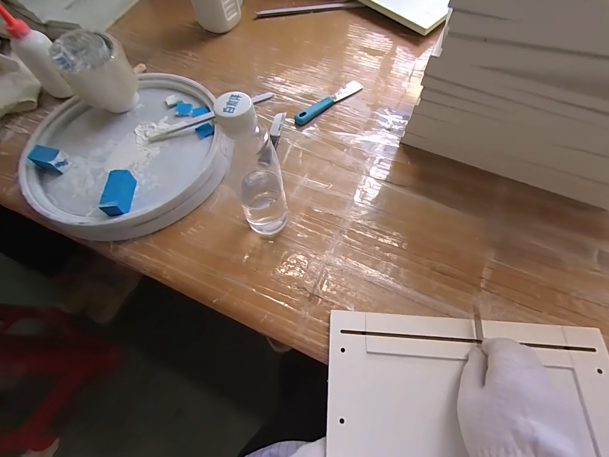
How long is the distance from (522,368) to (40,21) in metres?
0.954

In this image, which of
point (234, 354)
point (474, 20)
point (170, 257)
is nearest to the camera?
point (474, 20)

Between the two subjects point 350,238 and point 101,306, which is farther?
point 101,306

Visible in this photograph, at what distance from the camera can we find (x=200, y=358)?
1218 millimetres

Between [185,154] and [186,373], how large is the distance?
1.133m

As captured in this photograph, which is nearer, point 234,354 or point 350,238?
point 350,238

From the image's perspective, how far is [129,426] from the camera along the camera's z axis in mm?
1054

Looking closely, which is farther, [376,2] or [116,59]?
[376,2]

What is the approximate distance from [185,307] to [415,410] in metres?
1.181

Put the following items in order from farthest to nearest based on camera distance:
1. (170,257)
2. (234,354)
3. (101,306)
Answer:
1. (234,354)
2. (101,306)
3. (170,257)

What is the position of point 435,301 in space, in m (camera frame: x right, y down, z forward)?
(0.157, 0.087, 0.333)

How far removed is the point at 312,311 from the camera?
33.2 cm

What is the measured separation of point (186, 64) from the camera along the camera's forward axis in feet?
1.789

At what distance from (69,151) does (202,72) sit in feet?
0.879

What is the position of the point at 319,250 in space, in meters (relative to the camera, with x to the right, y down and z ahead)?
(0.020, 0.029, 0.366)

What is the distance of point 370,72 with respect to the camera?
514 mm

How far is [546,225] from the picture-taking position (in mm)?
367

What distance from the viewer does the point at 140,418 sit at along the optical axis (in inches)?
42.39

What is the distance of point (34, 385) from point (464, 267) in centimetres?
120.6

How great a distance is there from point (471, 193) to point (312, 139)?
0.814ft

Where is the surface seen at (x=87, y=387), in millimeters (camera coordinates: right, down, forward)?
(-789, 578, 1014)

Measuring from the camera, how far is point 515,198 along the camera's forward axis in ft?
1.263

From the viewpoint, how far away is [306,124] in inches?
18.33
